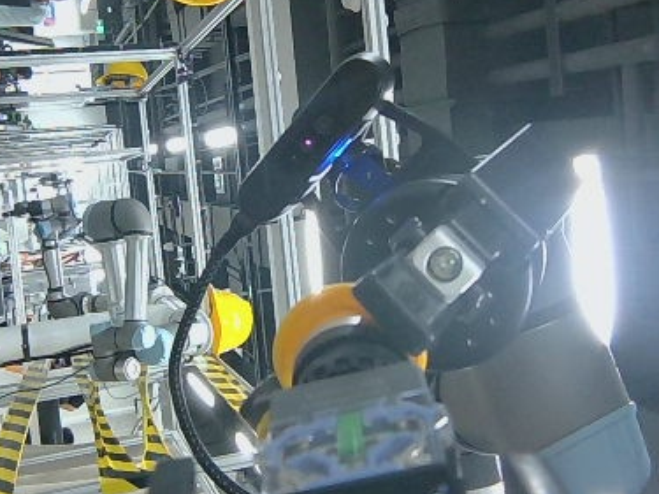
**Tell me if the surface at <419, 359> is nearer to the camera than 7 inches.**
No.

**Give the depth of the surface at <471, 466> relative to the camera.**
About 16.4 inches.

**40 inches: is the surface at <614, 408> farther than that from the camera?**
No.

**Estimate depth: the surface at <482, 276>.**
11.3 inches or so.

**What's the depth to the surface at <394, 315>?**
The surface at <394, 315> sits about 11.0 inches away.

